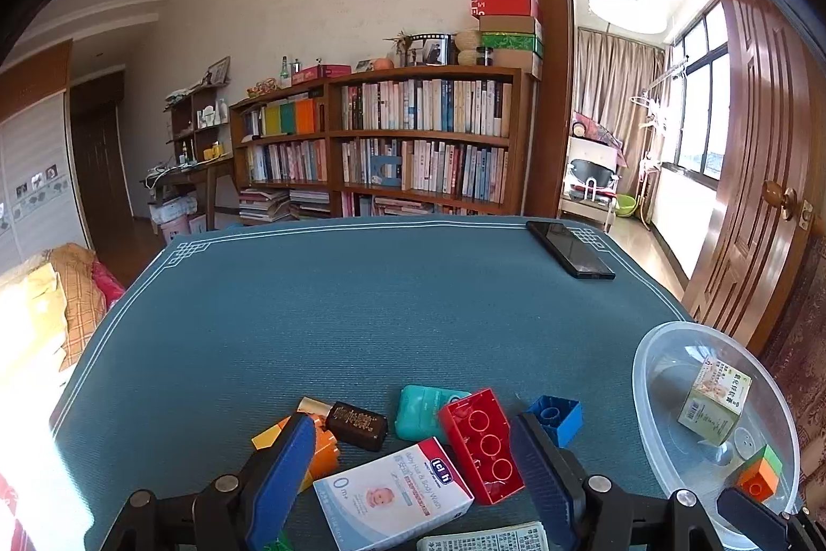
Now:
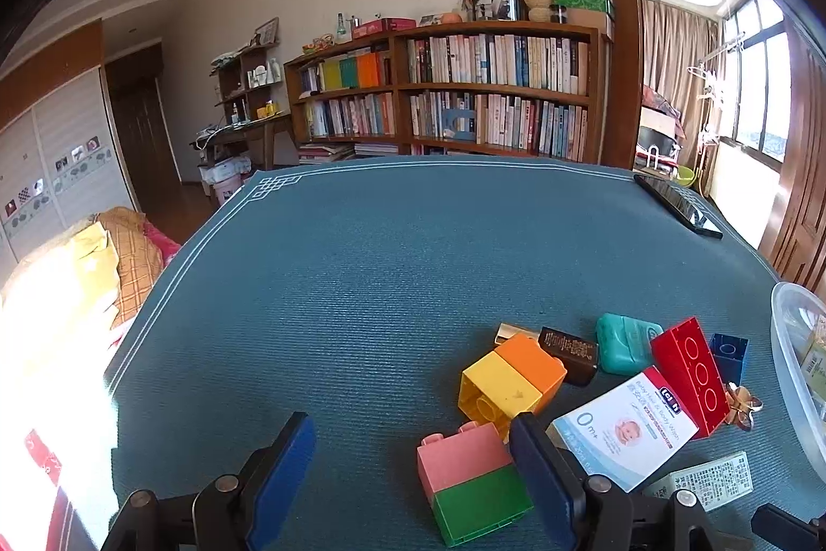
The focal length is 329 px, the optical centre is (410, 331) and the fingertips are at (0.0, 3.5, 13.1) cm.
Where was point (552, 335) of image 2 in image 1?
[342, 409]
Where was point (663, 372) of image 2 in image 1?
[444, 443]
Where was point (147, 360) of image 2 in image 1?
[80, 411]
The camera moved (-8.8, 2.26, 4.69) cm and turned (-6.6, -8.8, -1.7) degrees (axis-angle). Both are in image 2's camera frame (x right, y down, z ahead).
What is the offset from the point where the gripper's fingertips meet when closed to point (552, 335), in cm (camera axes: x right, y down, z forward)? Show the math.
Same point in image 1: (342, 409)
Lens distortion: too large to triangulate
Estimated depth ≈ 16.3 cm
Right of the camera ≈ 7.6 cm
Down from the camera ≈ 0.2 cm
Offset = (right, down, depth) - fingertips = (7.6, 0.2, 16.3) - (0.0, 3.5, 13.1) = (7.6, -3.3, 3.2) cm
If I closed now, would that point be between the fingertips? no
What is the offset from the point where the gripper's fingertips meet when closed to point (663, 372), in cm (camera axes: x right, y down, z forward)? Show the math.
Same point in image 1: (444, 443)
Lens distortion: too large to triangulate
Estimated depth ≈ 13.9 cm
Right of the camera ≈ 13.8 cm
Down from the camera ≈ 2.2 cm
Offset = (right, down, depth) - fingertips = (13.8, 2.2, 13.9) - (0.0, 3.5, 13.1) = (13.8, -1.3, 0.8) cm
If I closed now, would that point be between the fingertips? no
